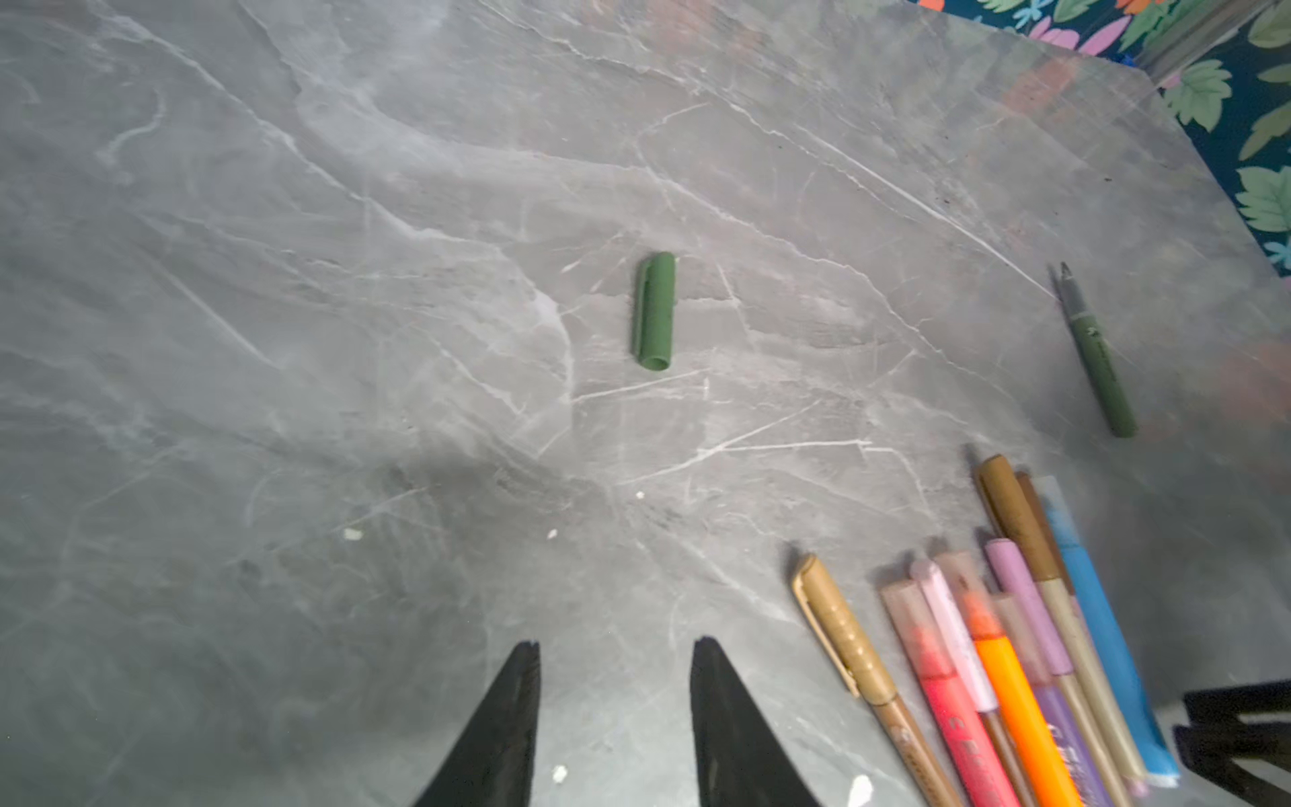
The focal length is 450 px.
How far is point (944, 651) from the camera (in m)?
0.195
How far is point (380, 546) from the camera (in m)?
0.160
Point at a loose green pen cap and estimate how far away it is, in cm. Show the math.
Pixel: (656, 311)
Endpoints: (649, 370), (657, 252)
Size in pixels = sqrt((657 - 649)**2 + (370 - 252)**2) = 118 px
Actual size ~ 5.7 cm
Depth = focal length * actual size / size in pixels = 450 * 5.7 / 118 = 21.7 cm
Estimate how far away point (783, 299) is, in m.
0.252
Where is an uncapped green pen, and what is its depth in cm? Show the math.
Pixel: (1097, 357)
Endpoints: (1059, 267), (1128, 437)
Size in pixels = sqrt((1128 - 1059)**2 + (437 - 267)**2) = 183 px
Actual size ~ 12.1 cm
Depth = focal length * actual size / size in pixels = 450 * 12.1 / 183 = 29.8 cm
